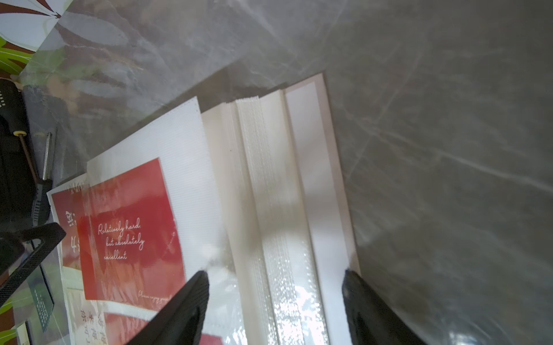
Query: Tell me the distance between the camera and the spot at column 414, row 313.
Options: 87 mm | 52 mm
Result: 87 mm
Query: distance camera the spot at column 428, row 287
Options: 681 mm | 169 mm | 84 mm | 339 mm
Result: 84 mm
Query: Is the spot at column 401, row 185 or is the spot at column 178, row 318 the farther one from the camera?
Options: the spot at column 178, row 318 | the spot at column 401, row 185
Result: the spot at column 401, row 185
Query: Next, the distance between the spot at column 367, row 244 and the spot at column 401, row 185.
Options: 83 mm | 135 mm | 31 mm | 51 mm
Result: 31 mm
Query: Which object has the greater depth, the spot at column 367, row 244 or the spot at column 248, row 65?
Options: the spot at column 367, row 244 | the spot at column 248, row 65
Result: the spot at column 248, row 65
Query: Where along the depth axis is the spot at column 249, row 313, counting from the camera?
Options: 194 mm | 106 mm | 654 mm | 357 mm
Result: 106 mm
